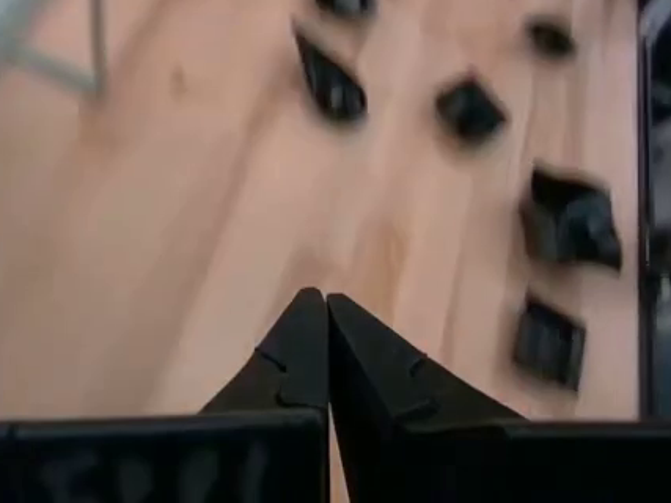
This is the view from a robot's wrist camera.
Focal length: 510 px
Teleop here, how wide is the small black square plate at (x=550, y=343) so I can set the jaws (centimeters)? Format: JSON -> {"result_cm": 5.2}
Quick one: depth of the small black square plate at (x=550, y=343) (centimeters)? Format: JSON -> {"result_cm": 36.6}
